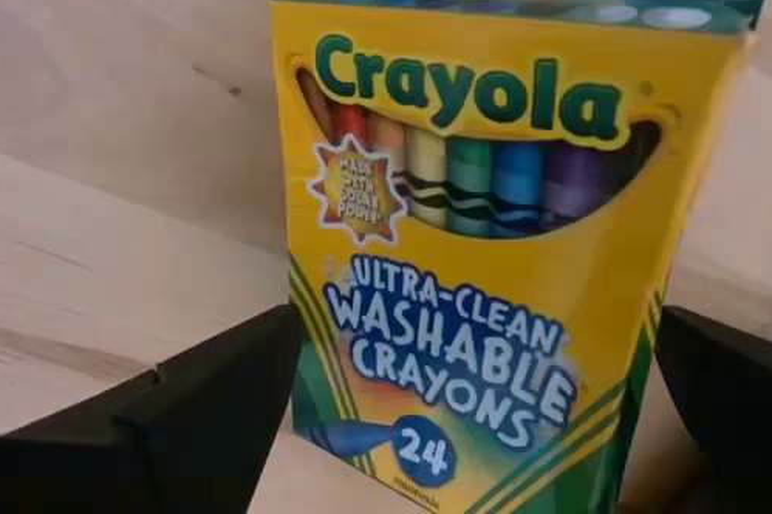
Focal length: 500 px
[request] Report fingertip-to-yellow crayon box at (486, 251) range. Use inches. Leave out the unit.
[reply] 1.2
